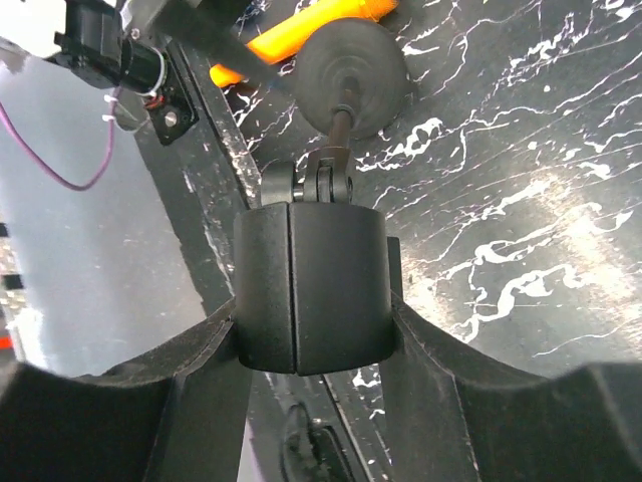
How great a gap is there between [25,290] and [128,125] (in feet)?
1.263

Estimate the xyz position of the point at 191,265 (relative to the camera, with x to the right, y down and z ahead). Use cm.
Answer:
(-17.3, 2.7, 52.0)

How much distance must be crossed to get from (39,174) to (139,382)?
2.604 feet

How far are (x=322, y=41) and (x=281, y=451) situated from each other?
427mm

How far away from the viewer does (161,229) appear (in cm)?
54.6

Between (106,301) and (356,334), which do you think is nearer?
(356,334)

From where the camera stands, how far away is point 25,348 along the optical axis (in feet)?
2.322

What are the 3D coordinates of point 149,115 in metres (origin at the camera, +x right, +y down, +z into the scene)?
(-0.242, -0.182, 0.552)

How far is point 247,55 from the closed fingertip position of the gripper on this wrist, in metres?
0.122

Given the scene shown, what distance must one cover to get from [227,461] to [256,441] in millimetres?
428

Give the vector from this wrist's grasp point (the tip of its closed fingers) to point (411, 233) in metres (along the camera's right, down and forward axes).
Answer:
(0.091, -0.031, 0.240)

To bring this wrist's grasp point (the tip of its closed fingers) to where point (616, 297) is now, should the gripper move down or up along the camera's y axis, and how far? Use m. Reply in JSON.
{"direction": "down", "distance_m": 0.023}

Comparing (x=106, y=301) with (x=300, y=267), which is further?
(x=106, y=301)

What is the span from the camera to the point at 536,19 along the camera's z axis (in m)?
0.339

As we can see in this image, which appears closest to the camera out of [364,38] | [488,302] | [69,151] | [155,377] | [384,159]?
[155,377]

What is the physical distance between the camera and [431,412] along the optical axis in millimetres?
72

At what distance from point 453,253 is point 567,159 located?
0.402 feet

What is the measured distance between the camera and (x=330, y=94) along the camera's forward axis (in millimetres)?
322

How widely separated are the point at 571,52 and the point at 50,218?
0.766 meters

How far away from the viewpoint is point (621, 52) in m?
0.312

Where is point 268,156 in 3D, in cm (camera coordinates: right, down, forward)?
(-6.3, -10.5, 46.4)

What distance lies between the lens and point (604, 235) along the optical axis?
1.040ft

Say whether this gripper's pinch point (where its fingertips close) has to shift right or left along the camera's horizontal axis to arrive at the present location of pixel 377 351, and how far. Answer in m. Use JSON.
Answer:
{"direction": "right", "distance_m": 0.018}

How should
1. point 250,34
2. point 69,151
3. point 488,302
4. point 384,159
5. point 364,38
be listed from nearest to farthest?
point 364,38 < point 488,302 < point 384,159 < point 250,34 < point 69,151

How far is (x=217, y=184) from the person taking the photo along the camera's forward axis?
50.3 centimetres

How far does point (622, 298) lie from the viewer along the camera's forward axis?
1.022 feet

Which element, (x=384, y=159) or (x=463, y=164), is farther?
(x=384, y=159)
